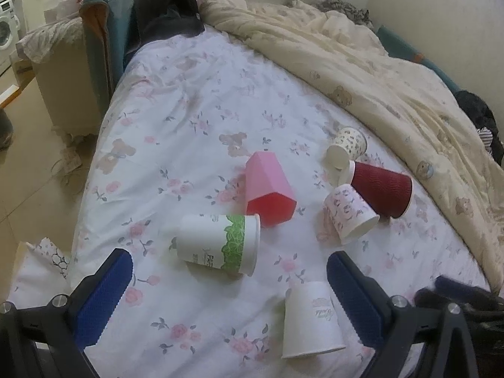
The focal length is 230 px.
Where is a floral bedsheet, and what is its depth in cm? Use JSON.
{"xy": [189, 103], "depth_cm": 42.3}
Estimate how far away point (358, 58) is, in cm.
69.0
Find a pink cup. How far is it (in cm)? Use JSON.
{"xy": [268, 189], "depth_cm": 26.8}
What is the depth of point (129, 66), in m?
0.459
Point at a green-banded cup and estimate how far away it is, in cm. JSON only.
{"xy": [218, 243], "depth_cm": 22.3}
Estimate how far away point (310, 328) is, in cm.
18.5
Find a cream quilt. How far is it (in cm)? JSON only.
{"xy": [377, 69], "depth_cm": 69.1}
